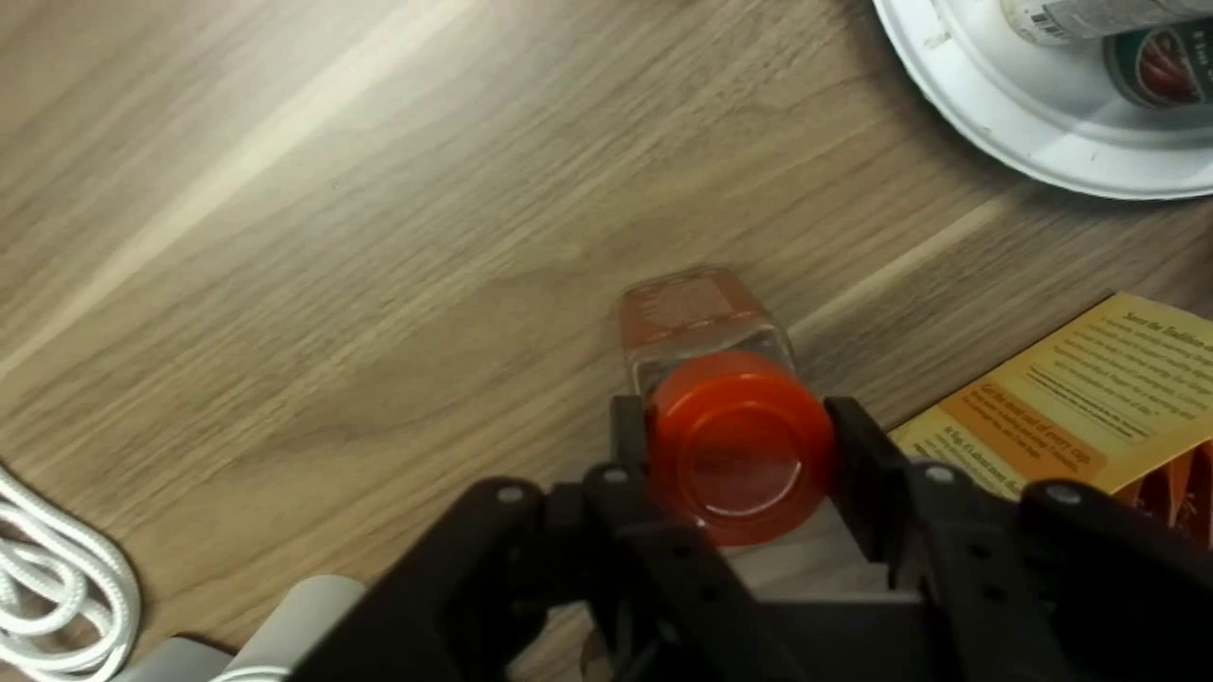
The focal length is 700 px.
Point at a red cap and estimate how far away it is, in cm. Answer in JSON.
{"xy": [739, 420], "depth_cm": 15.2}
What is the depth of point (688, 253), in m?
0.249
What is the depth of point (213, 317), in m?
0.253
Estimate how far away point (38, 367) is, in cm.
25.8
